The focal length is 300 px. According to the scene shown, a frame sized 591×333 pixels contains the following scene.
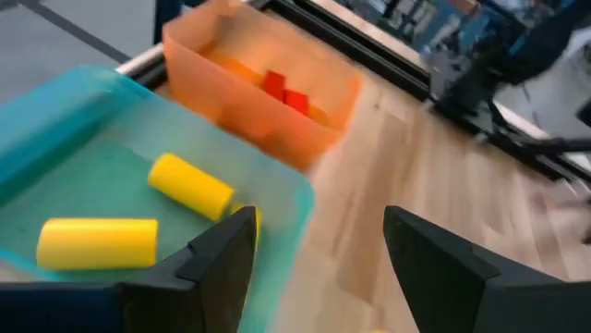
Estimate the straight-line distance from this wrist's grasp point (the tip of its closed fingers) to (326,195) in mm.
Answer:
194

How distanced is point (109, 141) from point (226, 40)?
7.50 inches

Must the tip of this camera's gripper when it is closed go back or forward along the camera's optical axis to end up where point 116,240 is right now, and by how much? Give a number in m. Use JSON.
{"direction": "forward", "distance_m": 0.071}

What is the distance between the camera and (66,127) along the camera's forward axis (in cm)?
20.7

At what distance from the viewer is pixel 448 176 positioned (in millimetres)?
405

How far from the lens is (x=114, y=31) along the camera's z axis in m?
1.526

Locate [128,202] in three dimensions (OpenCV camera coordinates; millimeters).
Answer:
(-126, 25, 222)

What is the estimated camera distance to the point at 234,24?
0.350 metres

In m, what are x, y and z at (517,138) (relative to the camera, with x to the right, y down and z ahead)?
(0.376, -0.053, 0.506)

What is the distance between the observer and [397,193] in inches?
13.61

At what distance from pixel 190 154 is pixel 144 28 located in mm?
1743

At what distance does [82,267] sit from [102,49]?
5.307 ft

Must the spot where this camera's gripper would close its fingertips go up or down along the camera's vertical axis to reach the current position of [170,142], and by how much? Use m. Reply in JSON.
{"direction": "up", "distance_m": 0.041}

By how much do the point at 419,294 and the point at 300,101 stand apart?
301mm

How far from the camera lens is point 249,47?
366 millimetres

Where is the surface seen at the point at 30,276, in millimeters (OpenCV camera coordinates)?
(-158, 63, 175)

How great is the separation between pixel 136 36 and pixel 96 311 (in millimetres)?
1877

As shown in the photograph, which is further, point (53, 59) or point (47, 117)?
point (53, 59)

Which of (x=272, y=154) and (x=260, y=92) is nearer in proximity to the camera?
(x=260, y=92)

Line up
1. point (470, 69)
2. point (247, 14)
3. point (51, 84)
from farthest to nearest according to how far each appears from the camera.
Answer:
point (470, 69), point (247, 14), point (51, 84)

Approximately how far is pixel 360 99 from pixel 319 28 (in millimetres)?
150

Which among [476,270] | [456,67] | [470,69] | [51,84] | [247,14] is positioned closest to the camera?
[476,270]

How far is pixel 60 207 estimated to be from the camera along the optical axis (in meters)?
0.202

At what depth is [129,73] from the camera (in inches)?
10.85

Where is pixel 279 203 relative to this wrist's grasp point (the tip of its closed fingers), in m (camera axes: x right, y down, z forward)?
(-0.025, 0.009, 0.137)

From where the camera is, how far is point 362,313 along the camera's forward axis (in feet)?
0.793

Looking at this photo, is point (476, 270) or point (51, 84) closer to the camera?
point (476, 270)
